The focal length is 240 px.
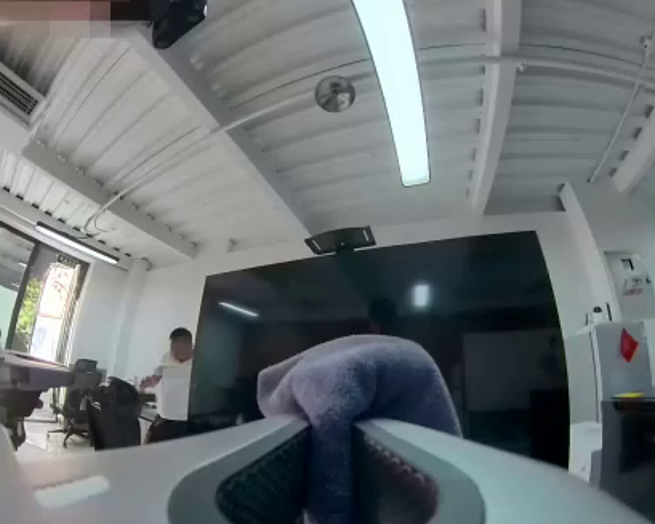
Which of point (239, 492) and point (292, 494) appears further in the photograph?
point (292, 494)

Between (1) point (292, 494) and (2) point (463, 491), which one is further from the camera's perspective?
(1) point (292, 494)

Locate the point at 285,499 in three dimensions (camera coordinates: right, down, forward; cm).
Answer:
(-1.7, 8.9, 6.6)

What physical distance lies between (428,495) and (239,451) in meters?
0.056

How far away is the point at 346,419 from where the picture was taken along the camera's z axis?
0.266 feet

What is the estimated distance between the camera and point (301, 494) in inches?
2.93

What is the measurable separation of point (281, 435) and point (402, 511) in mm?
49

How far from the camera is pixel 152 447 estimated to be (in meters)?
0.053

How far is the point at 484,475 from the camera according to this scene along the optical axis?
4.0cm

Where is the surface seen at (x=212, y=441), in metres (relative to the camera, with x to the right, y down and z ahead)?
(-0.038, 0.056, 0.061)

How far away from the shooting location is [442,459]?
0.162 ft

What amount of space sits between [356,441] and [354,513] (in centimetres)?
3.5

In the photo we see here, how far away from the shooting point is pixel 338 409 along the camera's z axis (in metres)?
0.082

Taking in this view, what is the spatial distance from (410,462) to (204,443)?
0.213 feet

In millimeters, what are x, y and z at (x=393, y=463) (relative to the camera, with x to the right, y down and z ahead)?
(21, 63, 59)

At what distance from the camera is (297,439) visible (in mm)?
76

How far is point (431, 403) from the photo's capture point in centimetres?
9.3

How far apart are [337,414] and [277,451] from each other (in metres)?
0.027

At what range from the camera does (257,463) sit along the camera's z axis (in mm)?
56

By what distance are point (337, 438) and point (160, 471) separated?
6.2 centimetres
